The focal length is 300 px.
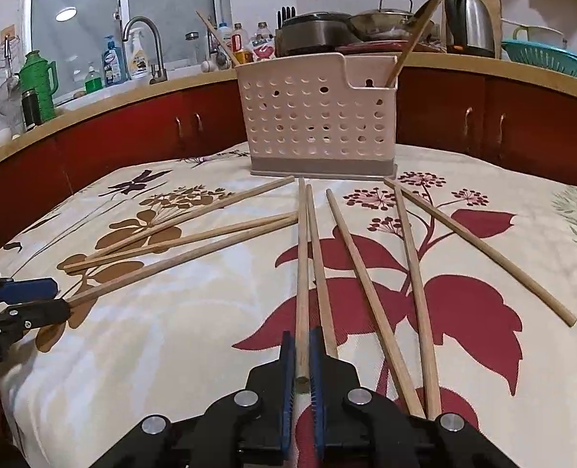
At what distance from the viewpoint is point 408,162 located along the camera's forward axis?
0.380 m

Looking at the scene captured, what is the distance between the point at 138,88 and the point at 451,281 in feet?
2.883

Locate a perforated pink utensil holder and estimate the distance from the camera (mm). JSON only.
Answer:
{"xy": [318, 119], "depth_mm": 313}

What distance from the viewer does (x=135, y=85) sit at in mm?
1141

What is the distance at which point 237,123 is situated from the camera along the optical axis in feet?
3.105

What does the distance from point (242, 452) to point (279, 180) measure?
303 mm

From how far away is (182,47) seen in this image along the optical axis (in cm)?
131.1

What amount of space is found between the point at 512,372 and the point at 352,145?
0.271 m

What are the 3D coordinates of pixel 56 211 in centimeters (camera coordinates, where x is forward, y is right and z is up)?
(43.6, -43.8, 5.7)

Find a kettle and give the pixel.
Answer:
(470, 25)

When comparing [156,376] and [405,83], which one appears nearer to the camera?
[156,376]

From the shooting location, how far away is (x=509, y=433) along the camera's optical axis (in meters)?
0.076

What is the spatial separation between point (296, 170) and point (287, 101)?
0.084 metres

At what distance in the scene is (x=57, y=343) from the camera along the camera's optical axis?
151mm

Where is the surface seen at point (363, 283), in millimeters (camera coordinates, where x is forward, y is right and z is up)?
(169, 44, -29)

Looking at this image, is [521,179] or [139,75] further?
[139,75]

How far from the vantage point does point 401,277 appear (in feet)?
0.578

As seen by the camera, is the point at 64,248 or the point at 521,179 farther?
the point at 521,179

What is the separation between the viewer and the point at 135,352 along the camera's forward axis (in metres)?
0.143
